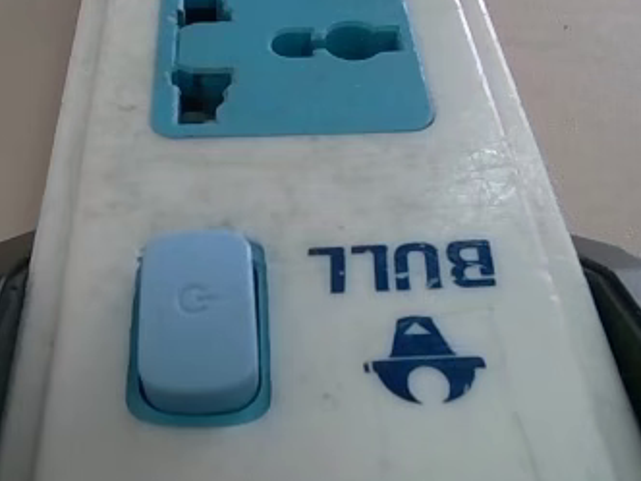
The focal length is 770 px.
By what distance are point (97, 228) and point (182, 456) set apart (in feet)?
0.084

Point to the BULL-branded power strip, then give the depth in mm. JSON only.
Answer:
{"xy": [286, 217], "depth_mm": 79}

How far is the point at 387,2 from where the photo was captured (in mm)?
102

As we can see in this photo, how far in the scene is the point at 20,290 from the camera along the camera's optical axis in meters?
0.076

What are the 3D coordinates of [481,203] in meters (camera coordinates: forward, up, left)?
(0.081, 0.004, -0.016)

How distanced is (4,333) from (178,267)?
1.8 cm

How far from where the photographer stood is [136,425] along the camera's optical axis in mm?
64

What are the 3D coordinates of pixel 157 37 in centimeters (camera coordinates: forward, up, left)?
(9.6, 2.6, 2.1)

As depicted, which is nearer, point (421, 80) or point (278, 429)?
point (278, 429)

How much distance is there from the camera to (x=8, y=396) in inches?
2.64

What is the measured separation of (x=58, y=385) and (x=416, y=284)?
0.034m

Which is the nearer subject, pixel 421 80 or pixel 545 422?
pixel 545 422

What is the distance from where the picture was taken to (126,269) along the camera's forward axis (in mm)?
73

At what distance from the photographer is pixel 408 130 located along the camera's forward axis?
87 millimetres

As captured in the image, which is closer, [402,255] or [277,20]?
[402,255]

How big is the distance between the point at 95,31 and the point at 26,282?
3.9cm

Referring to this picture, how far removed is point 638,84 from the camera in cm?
14.2

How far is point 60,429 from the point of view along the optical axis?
0.064 m
